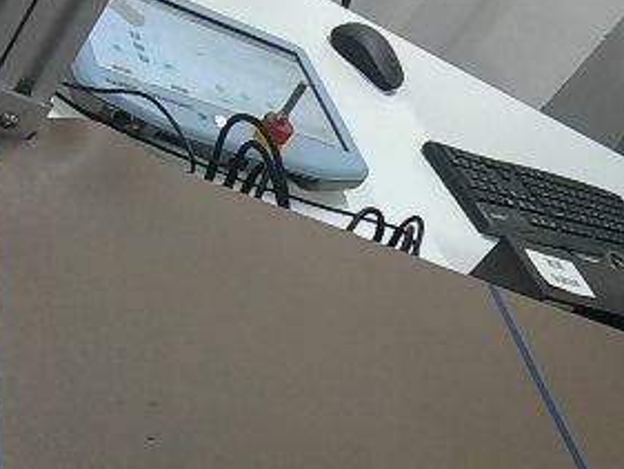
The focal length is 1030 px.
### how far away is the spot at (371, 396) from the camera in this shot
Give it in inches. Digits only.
22.6

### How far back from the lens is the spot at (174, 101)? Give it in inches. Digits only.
33.7

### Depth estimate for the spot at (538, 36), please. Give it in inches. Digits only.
97.1

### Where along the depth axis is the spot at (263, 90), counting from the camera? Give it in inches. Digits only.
38.5

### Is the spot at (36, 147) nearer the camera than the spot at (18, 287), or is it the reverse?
spot at (18, 287)

